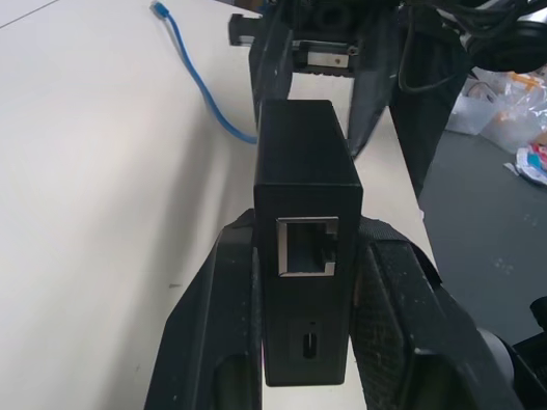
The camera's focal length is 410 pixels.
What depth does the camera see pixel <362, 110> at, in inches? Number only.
5.6
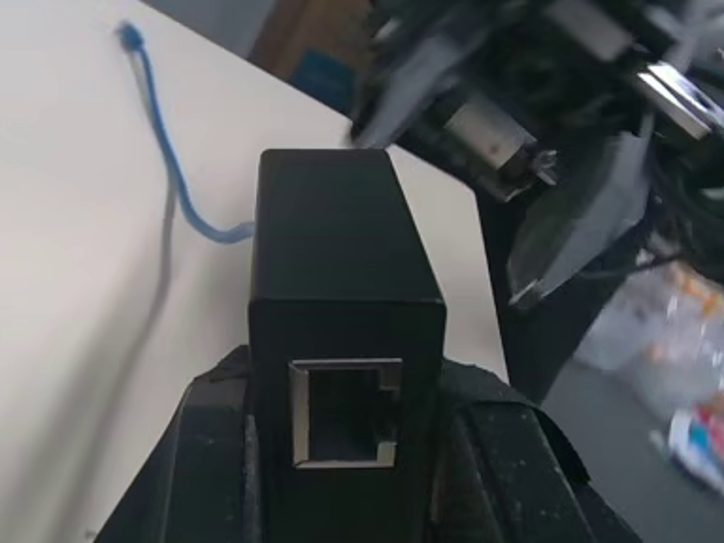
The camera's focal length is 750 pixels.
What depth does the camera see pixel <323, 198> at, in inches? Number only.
4.0
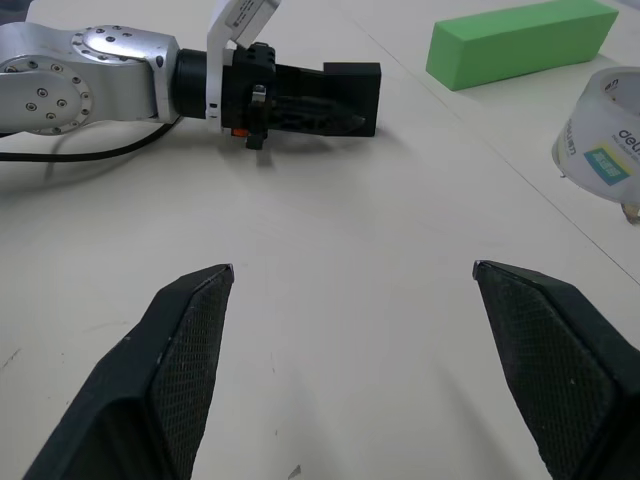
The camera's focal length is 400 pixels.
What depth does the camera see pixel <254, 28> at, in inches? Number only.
9.7
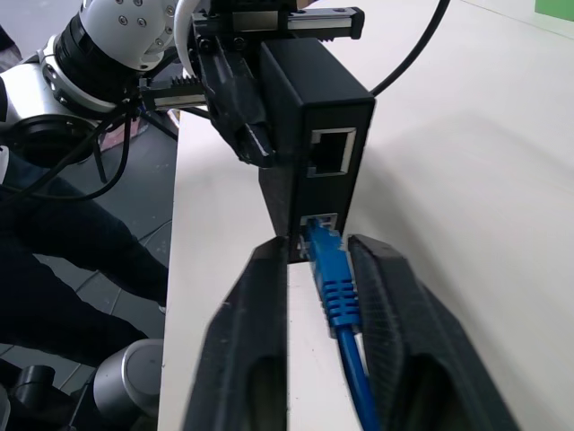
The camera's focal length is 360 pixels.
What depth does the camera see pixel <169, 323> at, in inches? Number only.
9.5
